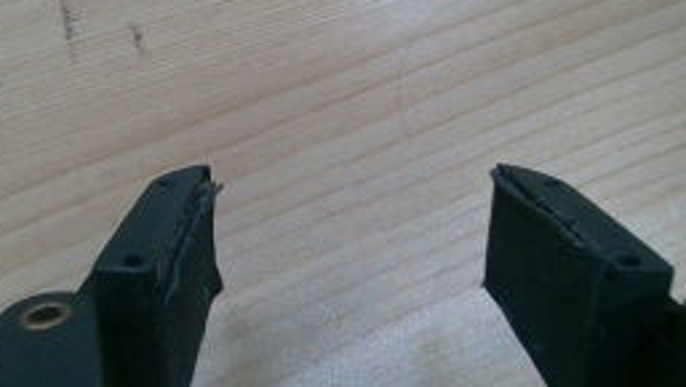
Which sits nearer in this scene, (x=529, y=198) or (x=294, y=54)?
(x=529, y=198)

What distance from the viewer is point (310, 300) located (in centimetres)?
13.8

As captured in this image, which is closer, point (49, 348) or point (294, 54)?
point (49, 348)

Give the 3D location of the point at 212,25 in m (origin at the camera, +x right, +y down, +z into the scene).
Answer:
(-0.043, -0.055, 0.183)

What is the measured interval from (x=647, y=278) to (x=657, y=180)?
0.319 ft

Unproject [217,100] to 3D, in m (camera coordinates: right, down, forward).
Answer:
(-0.037, -0.028, 0.168)

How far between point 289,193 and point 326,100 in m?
0.033

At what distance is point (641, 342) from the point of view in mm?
75

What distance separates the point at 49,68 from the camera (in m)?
0.173

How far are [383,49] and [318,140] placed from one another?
0.040 metres

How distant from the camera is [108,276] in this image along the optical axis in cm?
7.0

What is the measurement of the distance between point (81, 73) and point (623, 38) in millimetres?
167

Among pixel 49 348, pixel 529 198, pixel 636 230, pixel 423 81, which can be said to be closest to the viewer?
pixel 49 348

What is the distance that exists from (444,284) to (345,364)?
0.100 feet

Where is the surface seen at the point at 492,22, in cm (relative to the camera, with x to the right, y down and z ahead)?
(4.7, -5.4, 18.6)

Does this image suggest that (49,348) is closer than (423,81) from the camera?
Yes

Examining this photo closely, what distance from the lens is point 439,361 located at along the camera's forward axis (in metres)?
0.132

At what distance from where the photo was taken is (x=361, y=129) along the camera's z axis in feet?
0.537

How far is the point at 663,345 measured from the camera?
2.85 inches

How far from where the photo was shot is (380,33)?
18.3 cm

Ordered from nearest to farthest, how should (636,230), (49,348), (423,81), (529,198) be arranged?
(49,348) → (529,198) → (636,230) → (423,81)

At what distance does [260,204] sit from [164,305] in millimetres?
80

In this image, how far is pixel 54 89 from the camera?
169 millimetres
